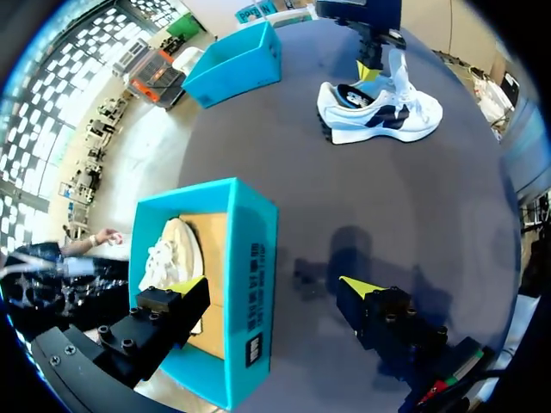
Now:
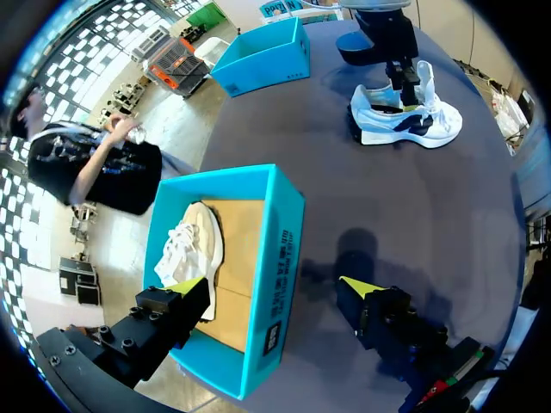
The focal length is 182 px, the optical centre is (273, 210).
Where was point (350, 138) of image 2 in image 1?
[323, 138]
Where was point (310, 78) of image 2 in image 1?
[280, 82]
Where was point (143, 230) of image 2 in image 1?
hidden
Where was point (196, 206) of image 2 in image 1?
[173, 222]
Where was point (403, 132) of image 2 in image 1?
[376, 127]
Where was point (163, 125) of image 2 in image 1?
[146, 139]
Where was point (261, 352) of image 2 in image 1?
[243, 364]
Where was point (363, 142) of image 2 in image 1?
[335, 141]
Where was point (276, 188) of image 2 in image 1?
[239, 201]
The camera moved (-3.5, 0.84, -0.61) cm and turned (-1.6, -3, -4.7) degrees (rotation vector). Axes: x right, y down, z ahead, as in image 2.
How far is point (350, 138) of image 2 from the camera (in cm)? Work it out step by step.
In image 1: (323, 138)
Lens distortion: too large to triangulate
Depth by eye ≈ 35.2 cm
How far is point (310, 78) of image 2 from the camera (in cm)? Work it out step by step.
In image 1: (280, 82)
Lens distortion: too large to triangulate
Depth by eye ≈ 45.0 cm
